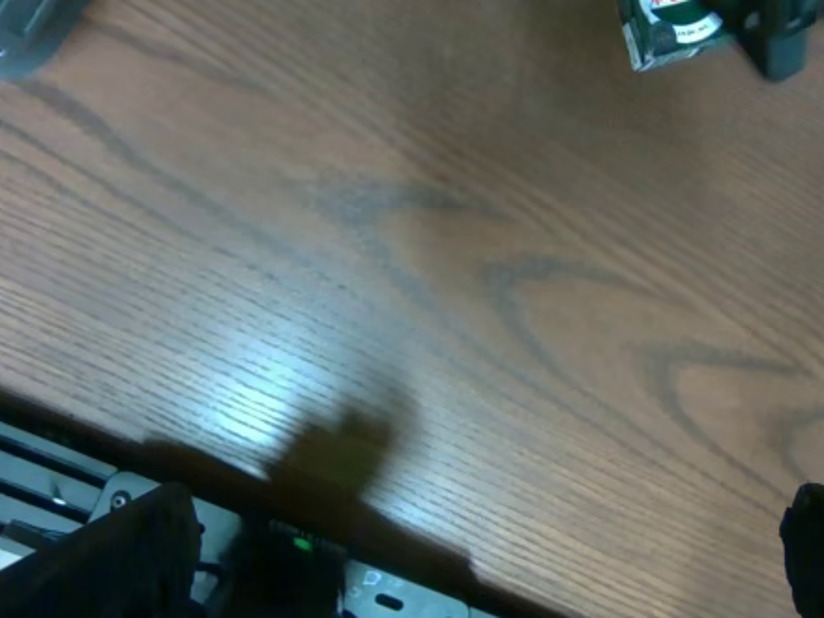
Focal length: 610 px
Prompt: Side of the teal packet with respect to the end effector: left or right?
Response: Right

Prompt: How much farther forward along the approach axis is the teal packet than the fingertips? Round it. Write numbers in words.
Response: Twenty-nine centimetres

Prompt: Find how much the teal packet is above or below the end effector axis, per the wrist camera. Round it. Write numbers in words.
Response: Up by six centimetres

